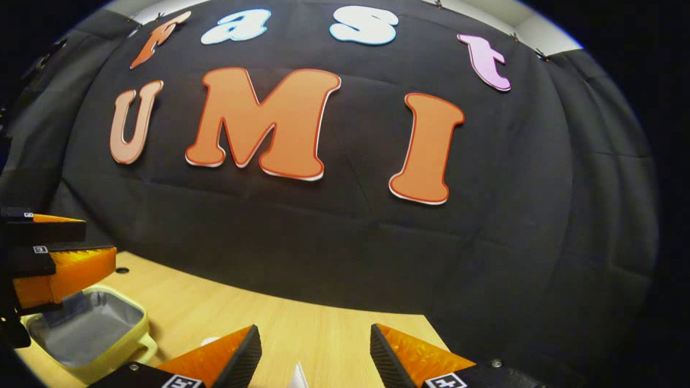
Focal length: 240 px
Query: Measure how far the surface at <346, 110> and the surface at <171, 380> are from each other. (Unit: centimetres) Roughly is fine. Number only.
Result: 57
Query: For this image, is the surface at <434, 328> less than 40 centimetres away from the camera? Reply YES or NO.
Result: NO.
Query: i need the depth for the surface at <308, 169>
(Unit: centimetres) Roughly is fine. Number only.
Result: 52
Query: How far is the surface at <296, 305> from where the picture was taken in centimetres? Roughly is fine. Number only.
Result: 57
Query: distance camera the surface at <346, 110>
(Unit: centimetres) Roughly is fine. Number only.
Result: 52
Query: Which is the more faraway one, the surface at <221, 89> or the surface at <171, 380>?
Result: surface at <221, 89>
